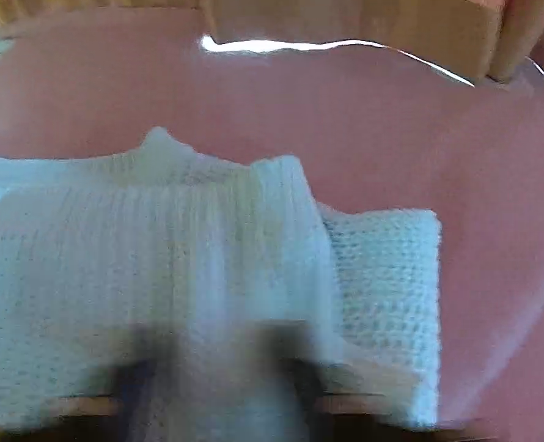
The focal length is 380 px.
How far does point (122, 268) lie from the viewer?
0.13 m

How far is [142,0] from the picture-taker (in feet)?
1.09

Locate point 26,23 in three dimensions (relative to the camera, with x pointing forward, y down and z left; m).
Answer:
(0.342, -0.248, 0.287)

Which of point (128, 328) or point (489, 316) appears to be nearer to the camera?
point (128, 328)

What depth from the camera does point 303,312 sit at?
0.12 meters

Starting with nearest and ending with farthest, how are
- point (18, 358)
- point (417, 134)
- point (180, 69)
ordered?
point (18, 358), point (417, 134), point (180, 69)

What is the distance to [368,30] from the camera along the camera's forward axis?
0.920ft

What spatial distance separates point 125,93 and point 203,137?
87 millimetres

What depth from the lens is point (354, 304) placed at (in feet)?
0.43

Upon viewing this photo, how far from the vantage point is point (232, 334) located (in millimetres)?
117

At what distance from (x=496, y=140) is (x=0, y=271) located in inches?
11.76

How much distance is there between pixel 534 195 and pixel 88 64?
1.160 feet

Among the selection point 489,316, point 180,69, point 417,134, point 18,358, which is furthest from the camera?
point 180,69

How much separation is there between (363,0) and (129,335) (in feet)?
0.94

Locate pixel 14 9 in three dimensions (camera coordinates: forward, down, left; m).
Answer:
(0.331, -0.270, 0.305)

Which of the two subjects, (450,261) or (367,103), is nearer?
(450,261)

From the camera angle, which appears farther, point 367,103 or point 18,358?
point 367,103

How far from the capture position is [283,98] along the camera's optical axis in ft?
0.81

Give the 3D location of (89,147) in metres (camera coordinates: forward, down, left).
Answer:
(0.215, -0.048, 0.113)

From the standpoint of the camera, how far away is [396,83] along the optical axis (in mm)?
260

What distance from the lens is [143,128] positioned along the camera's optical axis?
226mm

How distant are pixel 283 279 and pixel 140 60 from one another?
0.24 meters
